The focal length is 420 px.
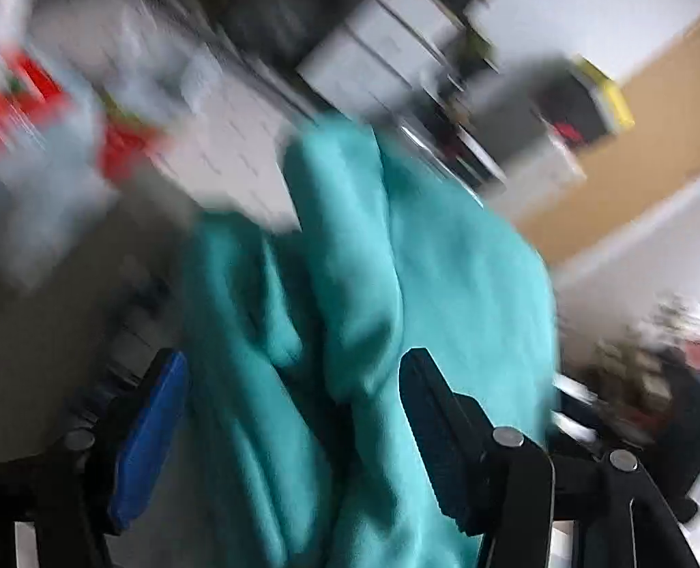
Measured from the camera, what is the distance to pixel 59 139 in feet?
1.40

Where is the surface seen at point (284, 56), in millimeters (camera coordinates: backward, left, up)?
(-1492, 242, 905)

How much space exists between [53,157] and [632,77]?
237.6cm

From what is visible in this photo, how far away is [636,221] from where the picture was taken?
7.053ft

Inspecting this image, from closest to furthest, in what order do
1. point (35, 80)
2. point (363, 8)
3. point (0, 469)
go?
point (0, 469), point (35, 80), point (363, 8)

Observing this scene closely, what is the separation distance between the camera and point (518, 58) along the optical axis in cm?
169.3

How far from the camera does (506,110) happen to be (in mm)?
1888

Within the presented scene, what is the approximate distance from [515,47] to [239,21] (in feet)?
4.15

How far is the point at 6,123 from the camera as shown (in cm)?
36.5

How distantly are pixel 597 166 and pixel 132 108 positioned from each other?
7.375 ft

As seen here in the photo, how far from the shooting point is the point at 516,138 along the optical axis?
1.73 meters

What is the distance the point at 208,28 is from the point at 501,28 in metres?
1.32

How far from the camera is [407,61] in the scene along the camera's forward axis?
1.40 metres

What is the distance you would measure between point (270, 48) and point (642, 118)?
1937mm

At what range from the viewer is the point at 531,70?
171.9cm

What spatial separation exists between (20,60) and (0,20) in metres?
0.08

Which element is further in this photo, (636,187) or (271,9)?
(636,187)

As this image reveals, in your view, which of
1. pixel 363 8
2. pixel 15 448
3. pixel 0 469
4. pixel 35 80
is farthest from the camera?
pixel 363 8

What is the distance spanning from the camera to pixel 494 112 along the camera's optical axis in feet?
6.25

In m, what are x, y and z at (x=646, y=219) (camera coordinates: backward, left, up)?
(-2.135, -1.876, 0.353)

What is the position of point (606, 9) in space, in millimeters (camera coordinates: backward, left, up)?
(-1412, -1291, 1251)

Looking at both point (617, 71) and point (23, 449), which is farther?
point (617, 71)

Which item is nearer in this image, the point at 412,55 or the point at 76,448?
the point at 76,448
